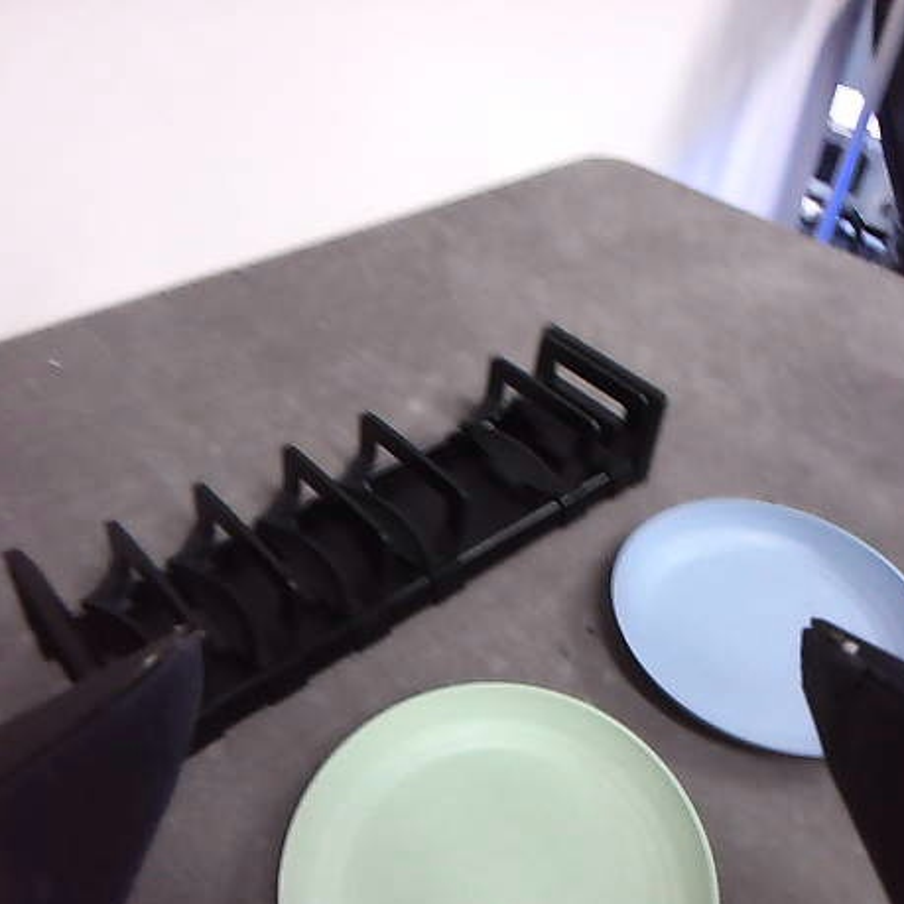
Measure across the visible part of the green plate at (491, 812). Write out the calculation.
Physical size ≈ 19.5 cm
Opposite edges: (296, 814), (696, 814)
Size in pixels = 696 - 296 = 400 px
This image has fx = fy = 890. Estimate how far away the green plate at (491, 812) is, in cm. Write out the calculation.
Depth = focal length · physical size / size in pixels = 890 · 19.5 / 400 = 43.4 cm
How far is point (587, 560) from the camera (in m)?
0.60
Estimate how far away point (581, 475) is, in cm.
61.7
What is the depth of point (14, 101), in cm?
65.3
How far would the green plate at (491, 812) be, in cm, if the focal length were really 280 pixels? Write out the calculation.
Depth = focal length · physical size / size in pixels = 280 · 19.5 / 400 = 13.7 cm
